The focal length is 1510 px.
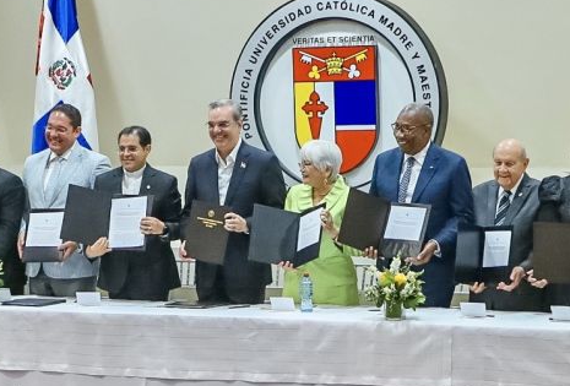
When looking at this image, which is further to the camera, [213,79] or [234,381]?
[213,79]

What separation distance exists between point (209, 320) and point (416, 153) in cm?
141

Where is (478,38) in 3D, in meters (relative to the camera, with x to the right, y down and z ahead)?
(1.12, -0.90, 8.74)

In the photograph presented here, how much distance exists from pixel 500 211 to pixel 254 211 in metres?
1.18

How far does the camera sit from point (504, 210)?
279 inches

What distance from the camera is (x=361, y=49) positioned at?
29.3 ft

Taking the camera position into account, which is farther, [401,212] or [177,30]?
[177,30]

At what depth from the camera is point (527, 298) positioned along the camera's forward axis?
274 inches

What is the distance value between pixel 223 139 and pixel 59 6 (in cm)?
249

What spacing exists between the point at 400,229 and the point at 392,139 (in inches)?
85.6

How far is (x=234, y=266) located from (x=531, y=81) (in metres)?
2.29

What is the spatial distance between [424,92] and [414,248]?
7.07 ft

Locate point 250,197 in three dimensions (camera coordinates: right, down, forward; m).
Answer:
(-0.17, 0.02, 7.46)

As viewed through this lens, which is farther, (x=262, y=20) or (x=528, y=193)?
(x=262, y=20)

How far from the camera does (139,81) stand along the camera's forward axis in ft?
31.9

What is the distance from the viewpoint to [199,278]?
7.50m

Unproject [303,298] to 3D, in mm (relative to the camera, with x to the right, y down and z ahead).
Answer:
(85, 486, 6925)

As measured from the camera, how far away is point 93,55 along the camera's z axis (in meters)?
9.82

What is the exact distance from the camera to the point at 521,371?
20.4 ft

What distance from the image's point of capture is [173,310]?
22.6 ft

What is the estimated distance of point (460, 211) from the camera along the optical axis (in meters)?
7.27
